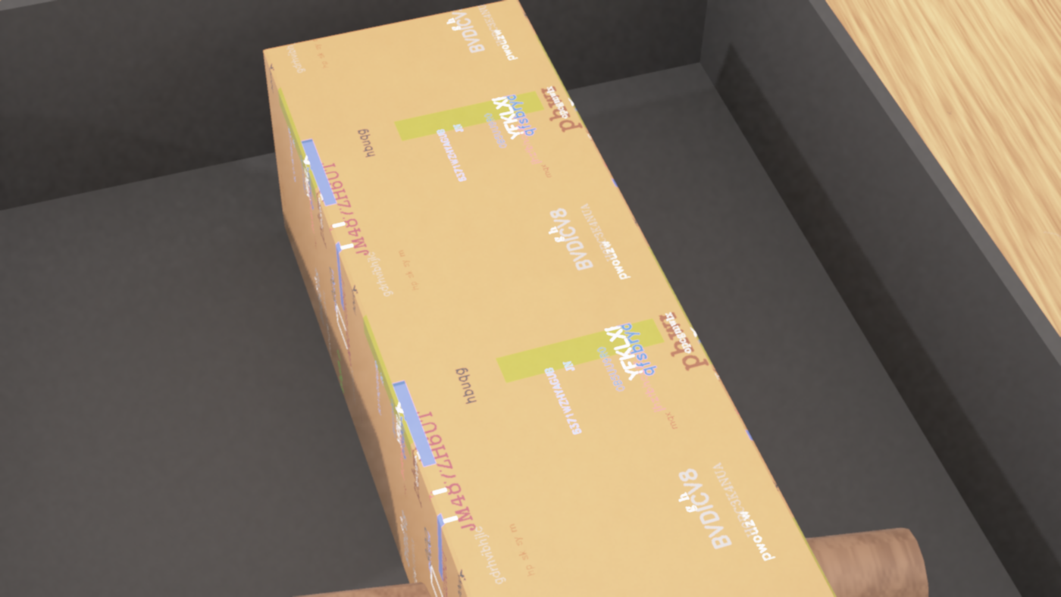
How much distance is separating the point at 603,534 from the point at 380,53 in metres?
0.160

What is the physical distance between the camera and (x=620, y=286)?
40.5cm

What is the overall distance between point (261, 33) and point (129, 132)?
50 mm

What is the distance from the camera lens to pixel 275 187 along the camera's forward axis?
52.1cm

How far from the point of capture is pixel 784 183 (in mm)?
519

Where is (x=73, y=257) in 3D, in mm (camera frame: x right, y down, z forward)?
(-132, -12, 501)

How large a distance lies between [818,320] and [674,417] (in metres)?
0.123

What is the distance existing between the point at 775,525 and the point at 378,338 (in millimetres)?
99

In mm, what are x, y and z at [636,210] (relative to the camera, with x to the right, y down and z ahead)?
(32, -26, 518)

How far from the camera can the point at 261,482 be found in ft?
1.476

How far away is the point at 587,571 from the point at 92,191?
0.235 meters

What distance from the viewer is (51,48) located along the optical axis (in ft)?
1.561

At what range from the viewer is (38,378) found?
0.471m

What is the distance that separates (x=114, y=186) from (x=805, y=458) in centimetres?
22.0

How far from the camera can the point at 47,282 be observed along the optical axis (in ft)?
1.620

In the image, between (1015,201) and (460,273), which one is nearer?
(460,273)

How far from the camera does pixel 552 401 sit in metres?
0.382

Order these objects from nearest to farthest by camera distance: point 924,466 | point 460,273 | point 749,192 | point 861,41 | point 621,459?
1. point 621,459
2. point 460,273
3. point 924,466
4. point 749,192
5. point 861,41

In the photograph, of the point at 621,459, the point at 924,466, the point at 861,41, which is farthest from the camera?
the point at 861,41

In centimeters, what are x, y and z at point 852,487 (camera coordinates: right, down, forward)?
(8.4, 5.0, 45.3)

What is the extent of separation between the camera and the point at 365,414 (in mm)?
434

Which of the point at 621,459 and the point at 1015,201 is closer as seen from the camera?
the point at 621,459

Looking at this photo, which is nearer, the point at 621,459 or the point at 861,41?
the point at 621,459
